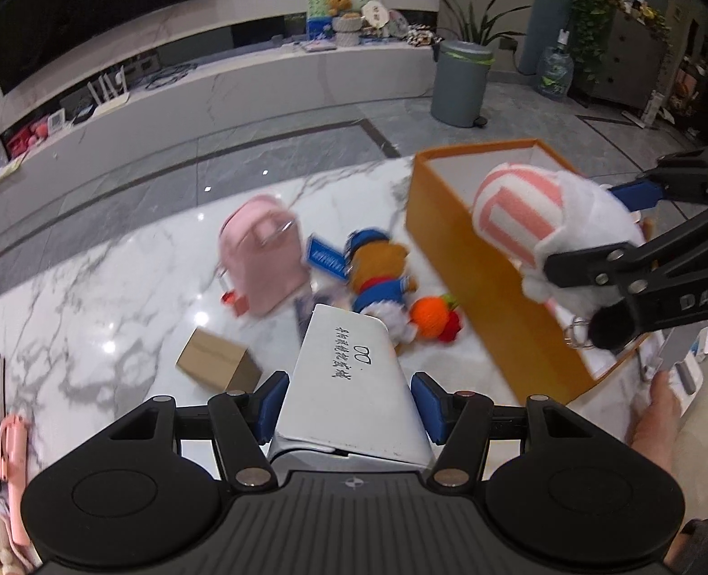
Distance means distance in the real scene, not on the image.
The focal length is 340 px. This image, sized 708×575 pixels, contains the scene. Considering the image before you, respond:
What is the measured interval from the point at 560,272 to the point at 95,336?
1.611 feet

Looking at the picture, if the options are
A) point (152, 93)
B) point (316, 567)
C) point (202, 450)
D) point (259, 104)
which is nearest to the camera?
point (316, 567)

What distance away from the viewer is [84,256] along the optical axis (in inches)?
16.86

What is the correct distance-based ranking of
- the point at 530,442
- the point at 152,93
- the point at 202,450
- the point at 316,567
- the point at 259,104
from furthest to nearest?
the point at 259,104
the point at 152,93
the point at 202,450
the point at 530,442
the point at 316,567

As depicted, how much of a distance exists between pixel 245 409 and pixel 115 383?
33.3 centimetres

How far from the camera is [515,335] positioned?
286mm

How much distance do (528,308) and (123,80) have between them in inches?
72.80

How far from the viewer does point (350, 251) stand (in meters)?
0.372

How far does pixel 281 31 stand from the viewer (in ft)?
4.512

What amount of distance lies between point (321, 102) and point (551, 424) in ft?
5.719

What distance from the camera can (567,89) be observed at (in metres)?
1.810

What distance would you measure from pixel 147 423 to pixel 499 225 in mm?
172

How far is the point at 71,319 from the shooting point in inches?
14.14

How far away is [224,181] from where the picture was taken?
1.180 meters

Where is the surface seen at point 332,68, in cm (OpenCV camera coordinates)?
(-10.5, -105.4, 137.5)

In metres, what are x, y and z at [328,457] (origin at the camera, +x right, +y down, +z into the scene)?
(-0.007, 0.048, 0.087)

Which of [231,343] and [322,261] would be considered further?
[322,261]

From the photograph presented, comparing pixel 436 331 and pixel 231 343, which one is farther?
pixel 436 331

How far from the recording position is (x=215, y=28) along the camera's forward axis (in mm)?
1216

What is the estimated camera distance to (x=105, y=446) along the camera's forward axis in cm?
5.6

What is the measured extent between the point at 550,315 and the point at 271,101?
158.7 cm

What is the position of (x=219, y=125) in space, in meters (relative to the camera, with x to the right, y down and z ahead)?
(-0.643, -0.785, 1.403)
